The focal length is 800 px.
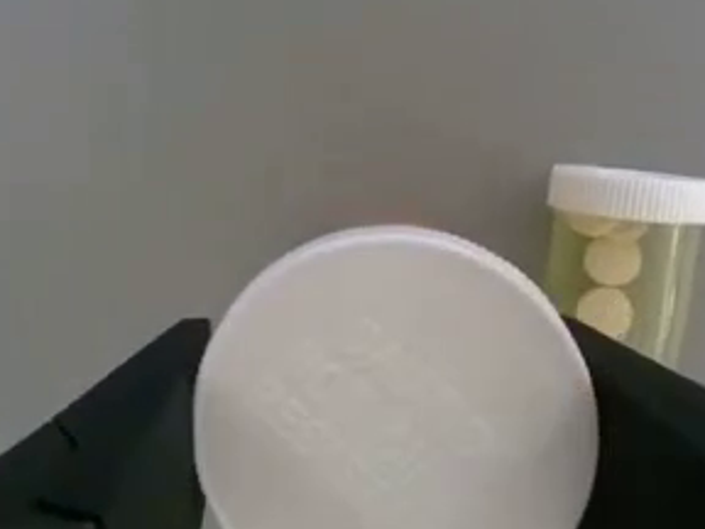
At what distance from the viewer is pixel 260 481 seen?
8.5cm

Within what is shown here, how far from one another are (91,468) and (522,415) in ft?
0.14

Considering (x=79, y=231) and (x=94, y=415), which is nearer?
(x=94, y=415)

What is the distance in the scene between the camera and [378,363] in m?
0.08

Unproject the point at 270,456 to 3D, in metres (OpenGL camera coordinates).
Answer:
(-0.009, -0.020, -0.085)

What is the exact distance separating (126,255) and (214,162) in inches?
0.99

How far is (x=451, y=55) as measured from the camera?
146 mm

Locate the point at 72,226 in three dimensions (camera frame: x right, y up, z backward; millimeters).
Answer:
(-55, 7, -153)

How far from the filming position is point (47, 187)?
0.15 m

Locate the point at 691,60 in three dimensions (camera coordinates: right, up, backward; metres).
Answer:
(0.061, 0.037, -0.145)

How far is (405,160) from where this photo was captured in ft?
0.49

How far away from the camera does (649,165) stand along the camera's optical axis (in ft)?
0.48

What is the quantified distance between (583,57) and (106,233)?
9.6 centimetres

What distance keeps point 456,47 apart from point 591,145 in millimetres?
31

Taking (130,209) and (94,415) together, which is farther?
(130,209)

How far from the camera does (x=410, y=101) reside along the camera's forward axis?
14.7 centimetres

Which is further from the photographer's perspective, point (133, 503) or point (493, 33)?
point (493, 33)

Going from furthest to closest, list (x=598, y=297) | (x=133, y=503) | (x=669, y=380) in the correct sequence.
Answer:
(x=598, y=297) > (x=669, y=380) > (x=133, y=503)

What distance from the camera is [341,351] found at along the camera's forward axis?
8.3 centimetres

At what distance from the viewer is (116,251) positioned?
153 mm

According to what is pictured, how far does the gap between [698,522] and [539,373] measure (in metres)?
0.02

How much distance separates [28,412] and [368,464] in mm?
99

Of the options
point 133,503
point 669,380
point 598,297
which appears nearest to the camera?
point 133,503
